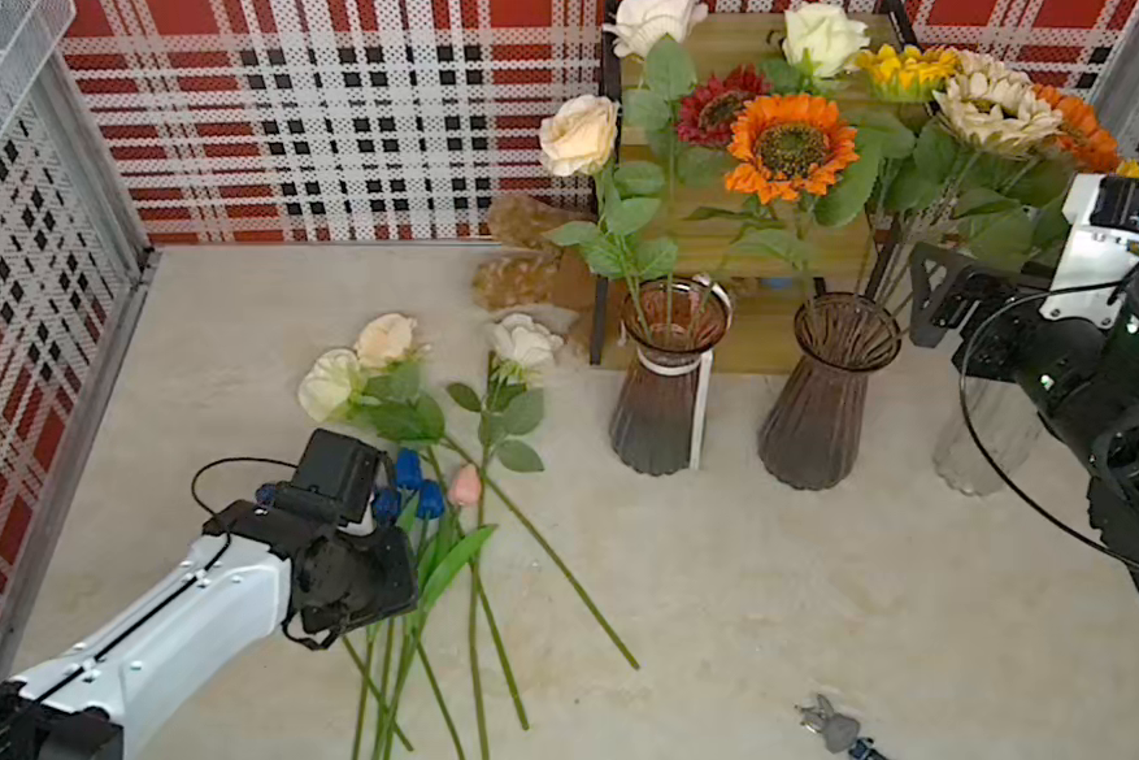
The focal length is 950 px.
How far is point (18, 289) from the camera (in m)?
1.030
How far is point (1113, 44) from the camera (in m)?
1.052
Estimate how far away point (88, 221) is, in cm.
118.5
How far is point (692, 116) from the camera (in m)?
0.792
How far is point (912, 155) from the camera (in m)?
0.776
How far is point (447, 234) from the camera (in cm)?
129.3
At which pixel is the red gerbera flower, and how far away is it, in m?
(705, 108), 0.792 m
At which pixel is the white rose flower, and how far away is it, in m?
(824, 39), 0.801 m
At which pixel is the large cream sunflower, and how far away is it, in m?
(988, 98), 0.756 m
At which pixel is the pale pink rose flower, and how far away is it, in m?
(657, 21), 0.796 m
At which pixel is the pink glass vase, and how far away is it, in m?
(672, 325), 0.935 m
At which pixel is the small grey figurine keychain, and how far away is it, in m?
(839, 730), 0.835 m
